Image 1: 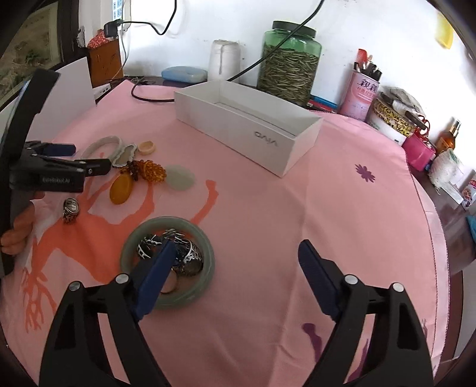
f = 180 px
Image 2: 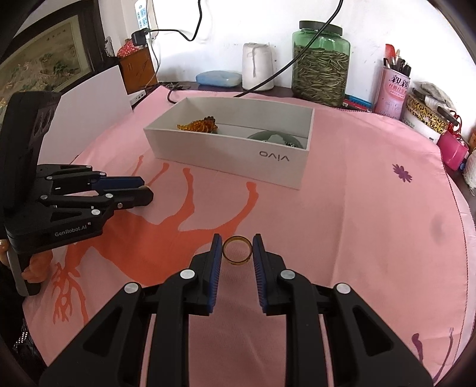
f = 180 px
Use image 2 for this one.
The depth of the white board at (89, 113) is 26.6 cm.
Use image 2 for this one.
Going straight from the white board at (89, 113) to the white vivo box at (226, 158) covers 34.6 cm.
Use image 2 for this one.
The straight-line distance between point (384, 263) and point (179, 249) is 17.2 cm.
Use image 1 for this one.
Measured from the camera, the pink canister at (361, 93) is 24.9 cm away.
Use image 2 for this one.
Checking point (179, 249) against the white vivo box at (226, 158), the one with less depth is point (179, 249).
